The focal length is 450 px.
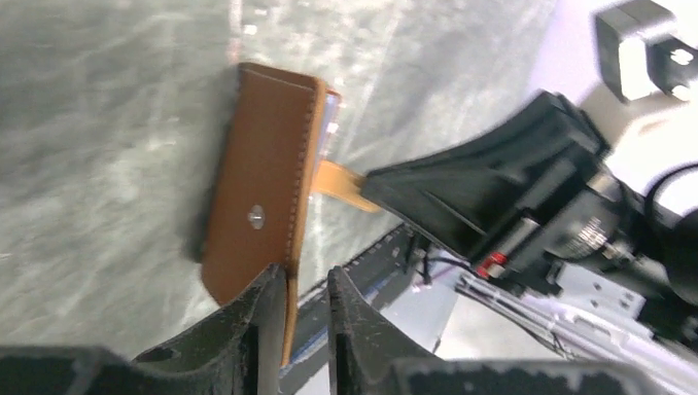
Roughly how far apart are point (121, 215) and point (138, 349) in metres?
0.079

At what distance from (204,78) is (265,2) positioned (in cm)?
4.4

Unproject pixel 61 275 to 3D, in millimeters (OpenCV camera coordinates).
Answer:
(-109, 29, 160)

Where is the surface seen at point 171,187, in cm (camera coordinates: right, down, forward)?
(-7.7, -0.4, 18.9)

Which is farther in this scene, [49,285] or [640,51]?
[640,51]

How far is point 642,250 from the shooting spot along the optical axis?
10.58 inches

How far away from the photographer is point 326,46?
0.241m

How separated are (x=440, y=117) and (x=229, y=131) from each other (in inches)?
10.73

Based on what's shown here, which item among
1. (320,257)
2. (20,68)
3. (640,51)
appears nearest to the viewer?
(20,68)

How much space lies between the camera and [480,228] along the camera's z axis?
274 millimetres

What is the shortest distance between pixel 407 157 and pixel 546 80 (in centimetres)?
44.1

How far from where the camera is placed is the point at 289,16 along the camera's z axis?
0.684ft

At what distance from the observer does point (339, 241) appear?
35.6 centimetres

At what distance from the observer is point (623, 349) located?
2.636ft

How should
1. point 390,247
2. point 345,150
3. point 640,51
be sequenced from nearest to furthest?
point 640,51 < point 345,150 < point 390,247

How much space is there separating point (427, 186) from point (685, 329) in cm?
19.0

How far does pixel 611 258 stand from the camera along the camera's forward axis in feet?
0.886

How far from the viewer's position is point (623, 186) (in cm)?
26.4

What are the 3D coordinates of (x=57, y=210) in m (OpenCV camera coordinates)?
(-0.102, 0.004, 0.149)

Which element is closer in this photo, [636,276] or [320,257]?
[636,276]

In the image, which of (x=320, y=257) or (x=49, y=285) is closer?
(x=49, y=285)

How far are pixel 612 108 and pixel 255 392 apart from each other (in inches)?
9.35

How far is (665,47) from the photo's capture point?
21.9 centimetres
